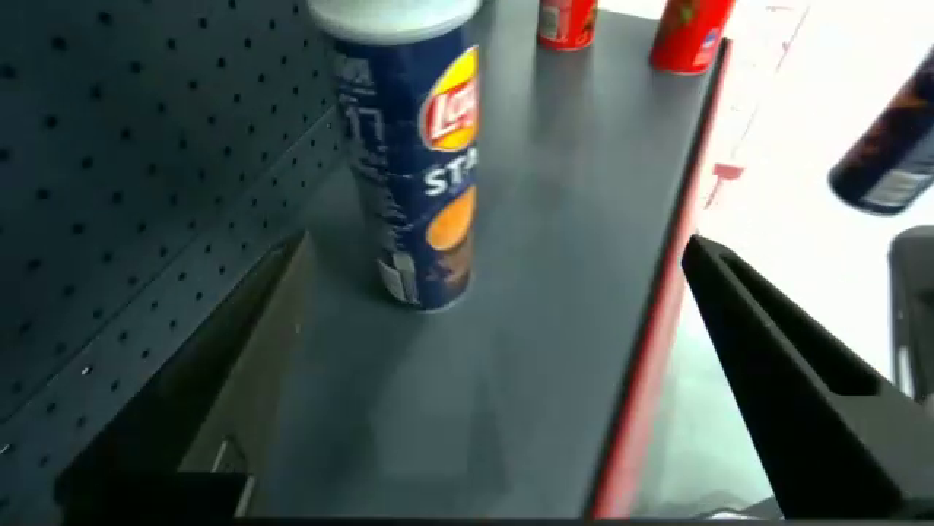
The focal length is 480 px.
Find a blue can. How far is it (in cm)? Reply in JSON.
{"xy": [406, 85], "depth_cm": 20.1}
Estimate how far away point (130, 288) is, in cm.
29.6
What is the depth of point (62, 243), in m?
0.253
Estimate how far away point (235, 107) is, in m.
0.330
